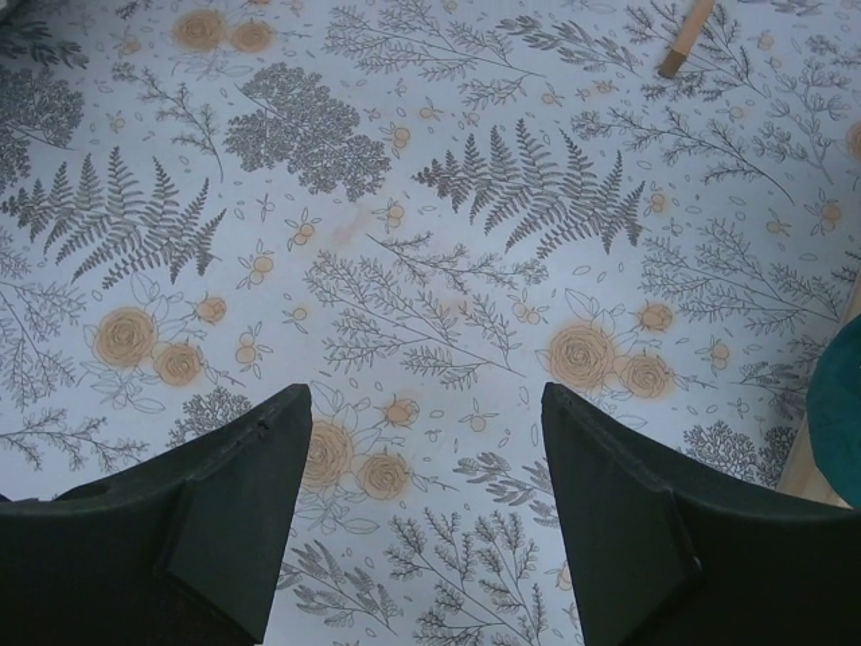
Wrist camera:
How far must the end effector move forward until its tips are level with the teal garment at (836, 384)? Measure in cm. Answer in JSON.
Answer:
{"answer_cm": 7.1}
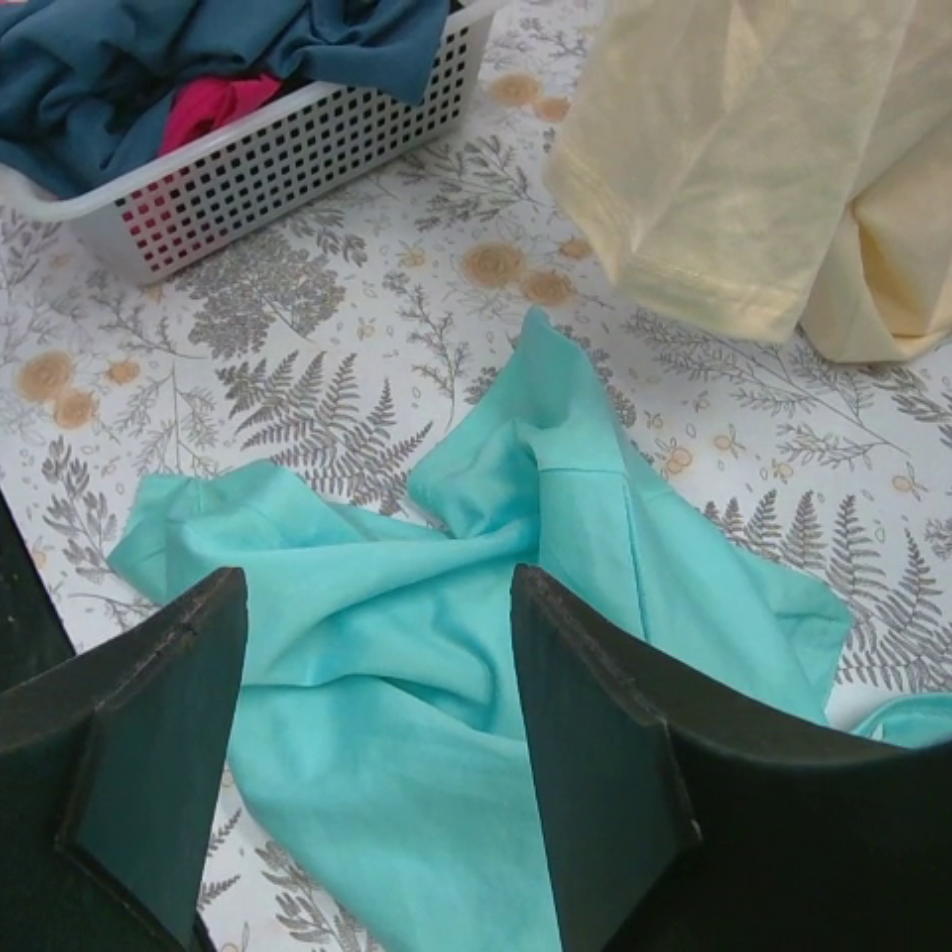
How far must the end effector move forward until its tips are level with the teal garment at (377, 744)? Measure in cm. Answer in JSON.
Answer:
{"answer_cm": 4.4}
